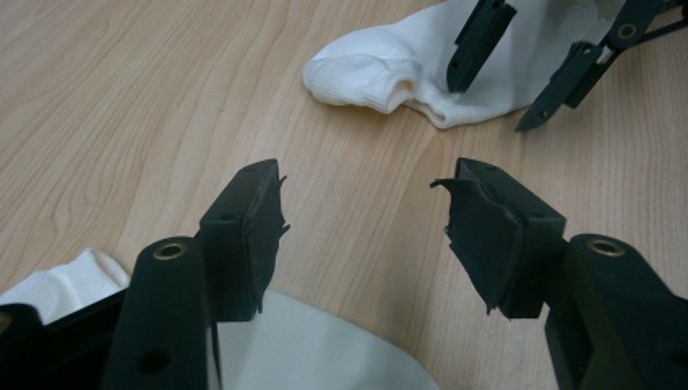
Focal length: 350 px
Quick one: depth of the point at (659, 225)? 13.7cm
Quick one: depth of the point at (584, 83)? 13.8cm
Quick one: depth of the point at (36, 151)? 18.7cm
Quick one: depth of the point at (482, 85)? 17.6cm
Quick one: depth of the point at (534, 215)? 7.3cm
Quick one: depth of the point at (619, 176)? 14.9cm
